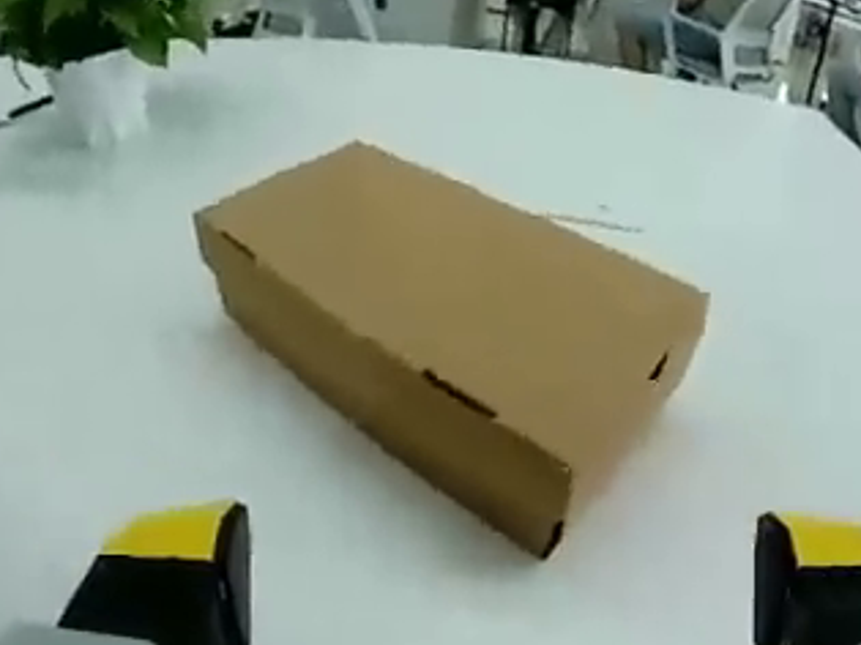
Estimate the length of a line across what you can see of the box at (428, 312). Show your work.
True span: about 16.2 cm
Edge pixels: (354, 418), (503, 206)
Span in pixels = sqrt((503 - 354)^2 + (418 - 206)^2) = 259 px
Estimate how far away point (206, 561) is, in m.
0.08
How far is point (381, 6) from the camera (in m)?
3.14
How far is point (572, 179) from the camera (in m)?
0.63
